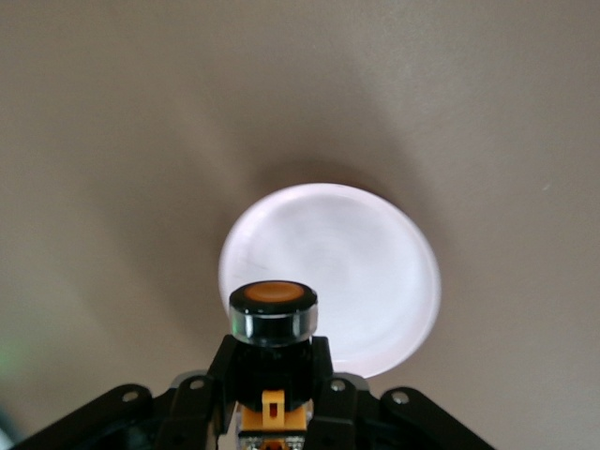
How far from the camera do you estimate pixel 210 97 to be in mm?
295

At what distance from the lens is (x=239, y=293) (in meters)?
0.148

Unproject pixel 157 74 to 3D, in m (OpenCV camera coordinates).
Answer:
(-0.119, -0.126, 0.297)

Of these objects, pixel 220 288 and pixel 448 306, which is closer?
pixel 448 306

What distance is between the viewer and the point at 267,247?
0.316 metres

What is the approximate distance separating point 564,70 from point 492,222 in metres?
0.114

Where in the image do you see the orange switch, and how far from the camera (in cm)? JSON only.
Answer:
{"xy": [273, 324], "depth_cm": 13.2}

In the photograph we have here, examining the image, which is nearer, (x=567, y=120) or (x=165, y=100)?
(x=567, y=120)

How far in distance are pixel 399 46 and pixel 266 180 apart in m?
0.143

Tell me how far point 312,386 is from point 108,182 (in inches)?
11.56

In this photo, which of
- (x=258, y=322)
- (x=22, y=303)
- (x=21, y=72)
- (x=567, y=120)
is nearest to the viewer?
(x=258, y=322)

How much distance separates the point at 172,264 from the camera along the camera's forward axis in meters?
0.347

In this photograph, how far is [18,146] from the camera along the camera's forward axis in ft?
1.118

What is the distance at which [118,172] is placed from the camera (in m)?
0.329

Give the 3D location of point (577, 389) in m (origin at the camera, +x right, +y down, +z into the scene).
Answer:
(0.236, 0.139, 0.308)

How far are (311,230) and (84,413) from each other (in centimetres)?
22.0

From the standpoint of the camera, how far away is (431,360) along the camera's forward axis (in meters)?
0.326

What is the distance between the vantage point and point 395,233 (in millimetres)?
292
